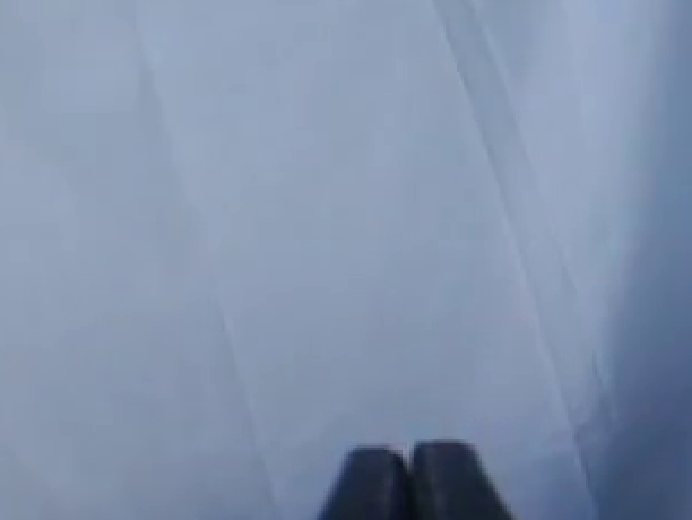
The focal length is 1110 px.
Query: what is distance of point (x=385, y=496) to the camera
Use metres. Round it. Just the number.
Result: 0.10
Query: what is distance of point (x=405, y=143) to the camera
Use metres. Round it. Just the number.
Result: 0.73
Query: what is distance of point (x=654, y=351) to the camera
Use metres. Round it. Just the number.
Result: 0.81
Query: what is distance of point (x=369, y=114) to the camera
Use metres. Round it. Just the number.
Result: 0.72
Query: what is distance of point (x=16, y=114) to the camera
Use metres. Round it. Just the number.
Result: 0.69
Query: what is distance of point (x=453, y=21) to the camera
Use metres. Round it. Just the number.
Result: 0.71
